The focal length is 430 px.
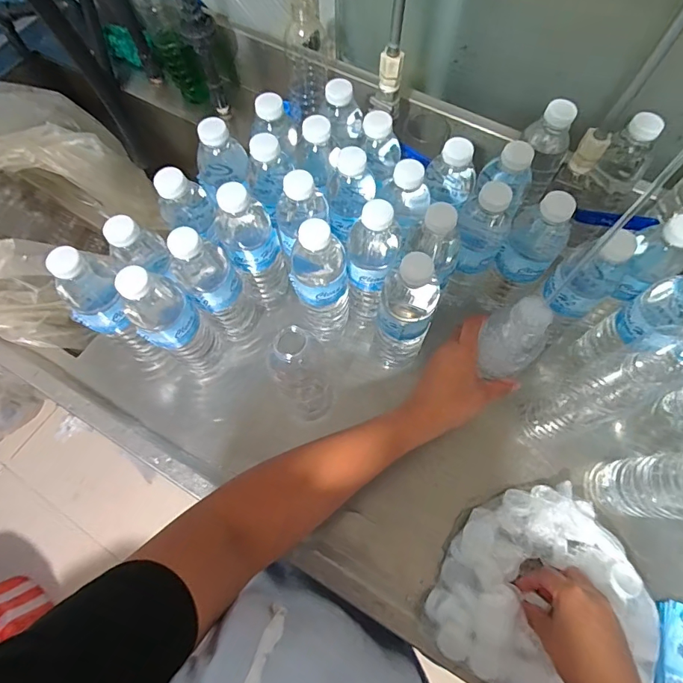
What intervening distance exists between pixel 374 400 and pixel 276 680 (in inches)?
13.47

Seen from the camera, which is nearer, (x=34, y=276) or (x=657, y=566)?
(x=657, y=566)

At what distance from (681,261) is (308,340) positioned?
0.426m

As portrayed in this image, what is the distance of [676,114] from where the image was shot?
0.735 metres

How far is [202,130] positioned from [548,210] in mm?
370

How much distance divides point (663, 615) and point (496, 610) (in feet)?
0.640

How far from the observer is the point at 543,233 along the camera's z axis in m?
0.459

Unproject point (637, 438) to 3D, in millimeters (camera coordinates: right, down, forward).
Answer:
(397, 130, 578)

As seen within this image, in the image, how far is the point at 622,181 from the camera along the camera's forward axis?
1.623ft

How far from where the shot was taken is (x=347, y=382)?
1.872ft

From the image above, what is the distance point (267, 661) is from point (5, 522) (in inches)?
61.68

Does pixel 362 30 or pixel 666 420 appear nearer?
pixel 666 420

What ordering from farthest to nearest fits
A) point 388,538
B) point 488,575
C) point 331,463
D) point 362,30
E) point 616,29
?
1. point 362,30
2. point 616,29
3. point 388,538
4. point 488,575
5. point 331,463

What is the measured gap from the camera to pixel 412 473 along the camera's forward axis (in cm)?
53.7

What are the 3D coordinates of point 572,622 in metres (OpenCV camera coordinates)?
(0.198, 0.241, 0.369)

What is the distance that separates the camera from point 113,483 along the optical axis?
4.553 ft

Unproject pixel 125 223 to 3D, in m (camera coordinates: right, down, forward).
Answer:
(-0.212, -0.117, 0.424)

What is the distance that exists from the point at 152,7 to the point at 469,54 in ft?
1.613

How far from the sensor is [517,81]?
0.627 metres

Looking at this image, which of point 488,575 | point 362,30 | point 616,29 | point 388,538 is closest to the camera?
point 488,575

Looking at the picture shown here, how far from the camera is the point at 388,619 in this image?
0.468 metres

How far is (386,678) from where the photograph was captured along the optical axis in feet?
1.201
